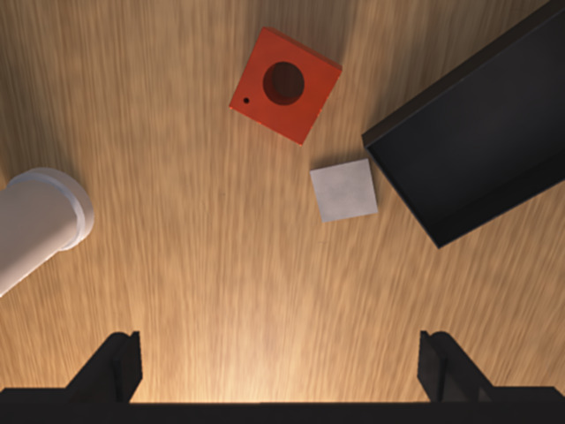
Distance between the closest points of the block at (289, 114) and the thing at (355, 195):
3.4 cm
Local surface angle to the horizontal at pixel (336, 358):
0 deg
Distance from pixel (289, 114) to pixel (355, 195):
10.8 cm
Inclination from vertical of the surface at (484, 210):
0 deg
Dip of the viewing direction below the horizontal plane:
65 deg
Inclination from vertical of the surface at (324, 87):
90 deg
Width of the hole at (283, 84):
3.3 cm
